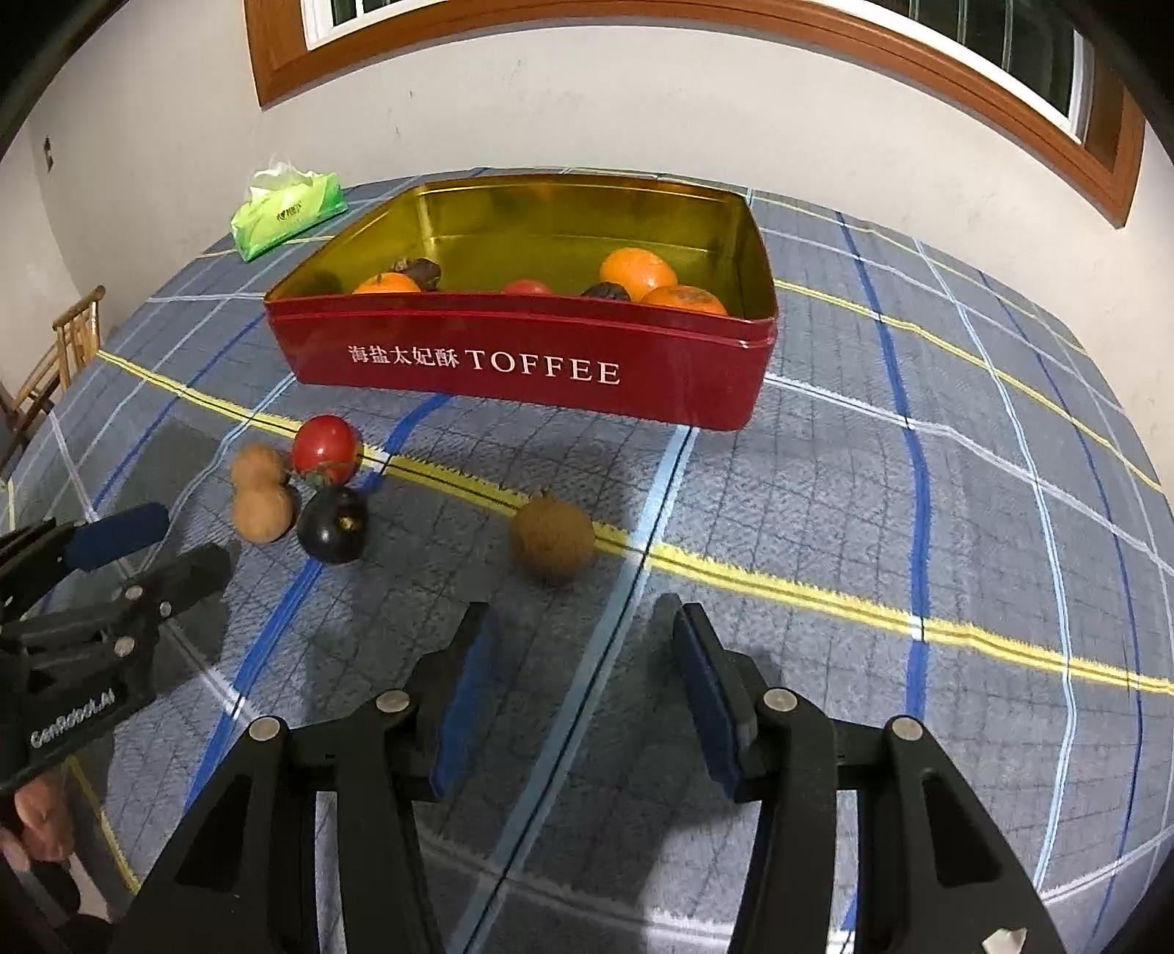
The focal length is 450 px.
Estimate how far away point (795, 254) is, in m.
0.286
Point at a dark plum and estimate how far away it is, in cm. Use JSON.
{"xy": [334, 524], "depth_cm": 12.9}
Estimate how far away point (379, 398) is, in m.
0.186
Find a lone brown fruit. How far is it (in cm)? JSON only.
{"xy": [552, 539], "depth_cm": 12.5}
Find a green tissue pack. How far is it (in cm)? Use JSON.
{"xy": [287, 210], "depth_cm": 33.6}
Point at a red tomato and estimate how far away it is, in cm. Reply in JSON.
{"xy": [326, 448], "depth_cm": 14.4}
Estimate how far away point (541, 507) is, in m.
0.130
